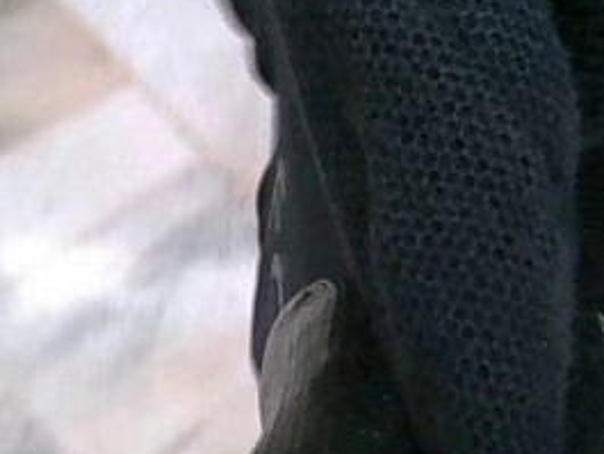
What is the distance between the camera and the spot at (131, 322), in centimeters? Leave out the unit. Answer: 82.3
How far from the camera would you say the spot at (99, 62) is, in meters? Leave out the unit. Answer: 0.897
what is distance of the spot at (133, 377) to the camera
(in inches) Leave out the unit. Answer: 31.9
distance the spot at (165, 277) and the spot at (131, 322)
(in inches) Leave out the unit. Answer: 2.0
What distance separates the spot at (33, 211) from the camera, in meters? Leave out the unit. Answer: 0.858
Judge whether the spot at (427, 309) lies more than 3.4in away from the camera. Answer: no
